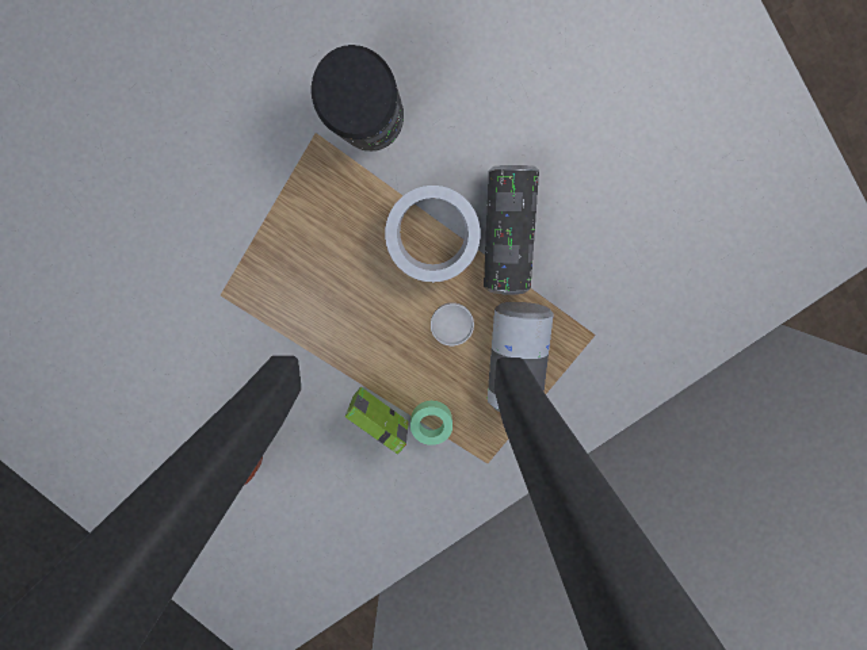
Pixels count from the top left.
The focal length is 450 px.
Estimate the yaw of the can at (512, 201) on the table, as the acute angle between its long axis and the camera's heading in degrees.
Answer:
Approx. 2 degrees.
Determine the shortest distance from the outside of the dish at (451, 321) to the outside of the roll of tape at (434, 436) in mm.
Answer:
Approx. 80 mm.
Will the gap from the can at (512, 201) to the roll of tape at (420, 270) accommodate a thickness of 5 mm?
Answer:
Yes.
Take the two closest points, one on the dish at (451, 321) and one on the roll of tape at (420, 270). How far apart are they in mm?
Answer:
Approx. 36 mm.
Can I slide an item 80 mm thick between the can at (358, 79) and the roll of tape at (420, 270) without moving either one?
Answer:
No.
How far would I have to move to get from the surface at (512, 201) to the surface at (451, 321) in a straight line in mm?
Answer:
Approx. 162 mm.
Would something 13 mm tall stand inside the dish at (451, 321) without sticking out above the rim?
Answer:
No.
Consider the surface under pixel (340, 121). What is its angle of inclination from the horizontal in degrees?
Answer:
Approx. 1 degree.
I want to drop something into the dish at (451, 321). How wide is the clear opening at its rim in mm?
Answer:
Approx. 49 mm.
